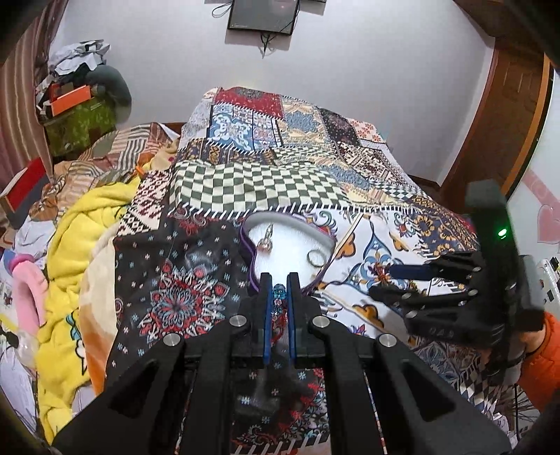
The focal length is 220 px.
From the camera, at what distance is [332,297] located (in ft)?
0.690

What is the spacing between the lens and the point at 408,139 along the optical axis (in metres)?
1.581

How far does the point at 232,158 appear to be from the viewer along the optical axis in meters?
0.487

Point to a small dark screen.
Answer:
[260,15]

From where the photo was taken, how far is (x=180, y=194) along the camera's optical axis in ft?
0.793

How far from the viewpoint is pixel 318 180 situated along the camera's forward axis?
1.059 ft

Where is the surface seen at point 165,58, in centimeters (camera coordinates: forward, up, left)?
(94.1, 110.3, 76.7)

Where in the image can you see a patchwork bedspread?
(280, 157)

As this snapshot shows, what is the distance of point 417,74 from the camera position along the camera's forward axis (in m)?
1.129

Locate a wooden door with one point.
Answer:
[504, 122]

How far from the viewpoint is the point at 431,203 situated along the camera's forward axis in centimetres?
35.7

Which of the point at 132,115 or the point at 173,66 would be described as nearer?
the point at 173,66

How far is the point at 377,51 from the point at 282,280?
1.677m

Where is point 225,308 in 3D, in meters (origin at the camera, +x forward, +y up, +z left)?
(0.179, -0.074, 0.050)

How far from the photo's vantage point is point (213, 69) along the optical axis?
1088 mm

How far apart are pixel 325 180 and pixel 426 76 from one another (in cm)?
178.6

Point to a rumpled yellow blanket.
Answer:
(81, 224)

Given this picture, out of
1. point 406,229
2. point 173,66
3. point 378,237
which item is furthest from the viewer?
point 173,66

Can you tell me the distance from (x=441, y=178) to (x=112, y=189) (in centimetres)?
263.3

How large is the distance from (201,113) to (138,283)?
54.6cm

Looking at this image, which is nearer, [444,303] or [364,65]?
[444,303]
